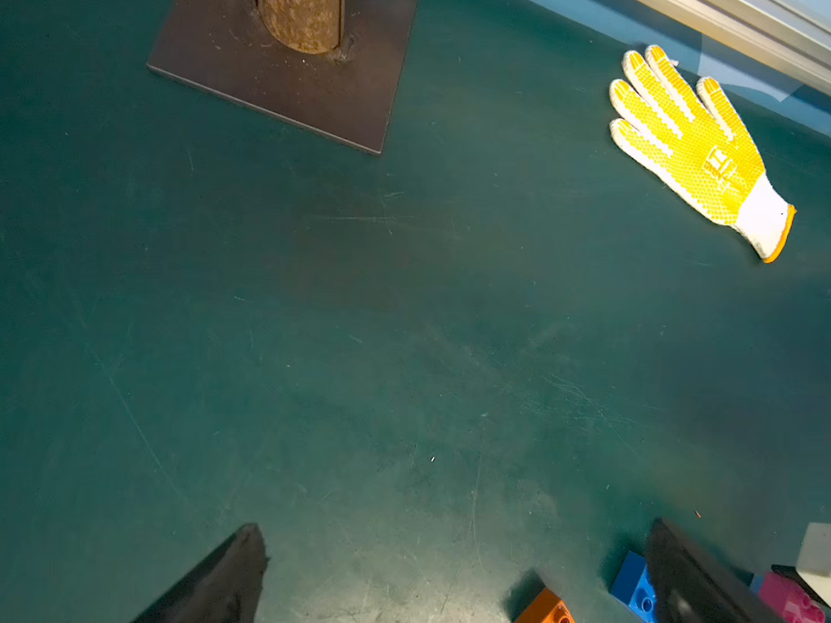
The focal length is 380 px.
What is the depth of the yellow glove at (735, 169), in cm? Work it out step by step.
Actual size ≈ 20.3 cm
Edge pixels: (631, 84), (793, 216)
Apparent size = √((793 - 631)² + (216 - 84)²) = 209 px
Depth = focal length · actual size / apparent size = 380 · 20.3 / 209 = 36.9 cm
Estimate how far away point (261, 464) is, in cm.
21.5
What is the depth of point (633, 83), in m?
0.359
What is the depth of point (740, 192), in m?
0.366
